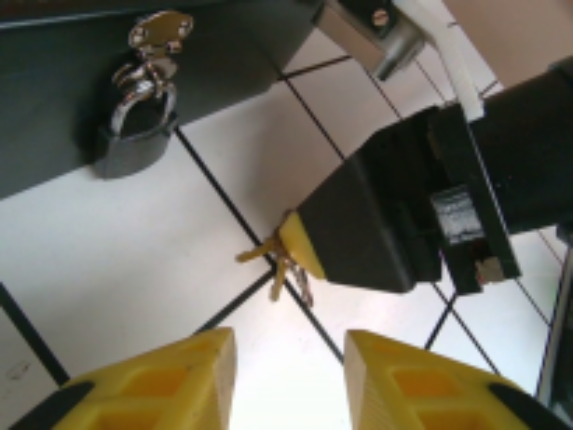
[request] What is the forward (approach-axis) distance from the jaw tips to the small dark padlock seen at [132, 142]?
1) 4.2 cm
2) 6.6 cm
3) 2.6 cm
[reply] 2
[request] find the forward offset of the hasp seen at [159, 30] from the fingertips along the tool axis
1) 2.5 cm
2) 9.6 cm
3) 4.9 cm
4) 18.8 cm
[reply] 3
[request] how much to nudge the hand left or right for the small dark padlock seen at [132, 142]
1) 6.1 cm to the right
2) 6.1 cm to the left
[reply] 2
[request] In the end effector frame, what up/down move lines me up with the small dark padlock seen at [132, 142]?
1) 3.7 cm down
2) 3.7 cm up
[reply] 2
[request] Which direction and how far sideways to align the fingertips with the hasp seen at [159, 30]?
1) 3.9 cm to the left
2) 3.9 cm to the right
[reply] 1
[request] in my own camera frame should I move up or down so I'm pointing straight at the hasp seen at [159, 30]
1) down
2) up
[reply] 2
